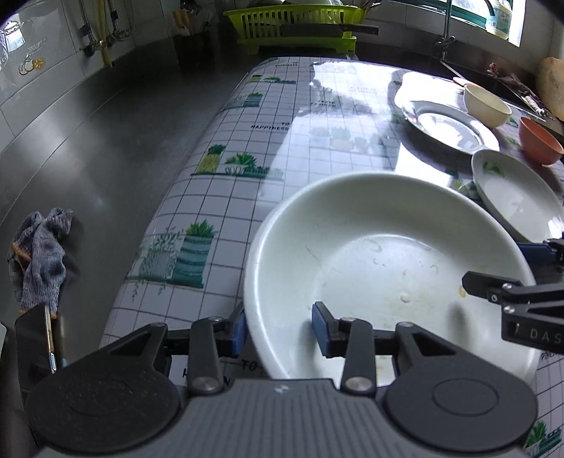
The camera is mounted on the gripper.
Q: Compute the depth of the large white bowl at column 387, row 267 in camera coordinates. Measure in mm.
A: Roughly 187 millimeters.
Q: Tell me the distance between the large white bowl at column 387, row 267 and the checked tablecloth at column 282, row 148. Measure in mm.
A: Around 190 millimeters.
Q: At what distance from the camera does the spot at column 296, row 213 appear, in mm?
A: The spot at column 296, row 213 sits about 181 millimeters away.
Q: Which is the more faraway one, the green dish rack at column 267, row 42 or the spot at column 117, row 248?
A: Probably the green dish rack at column 267, row 42.
Q: What's the depth of the checked tablecloth at column 282, row 148 in this frame, in mm?
A: It's 298 millimeters away.
Q: Tell me whether the spot at column 277, row 137 is closer to the camera than the spot at column 121, row 422.
A: no
